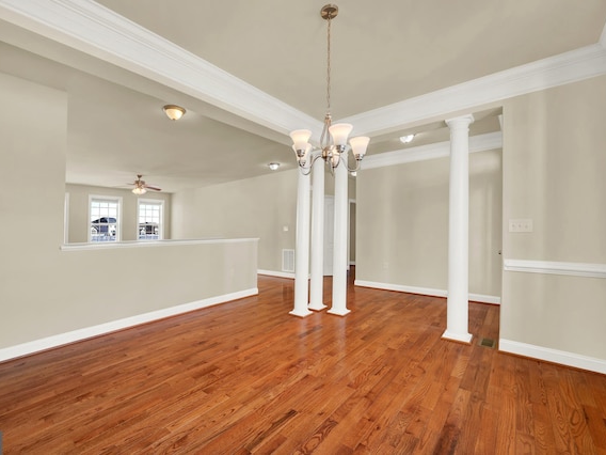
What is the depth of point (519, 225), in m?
2.826
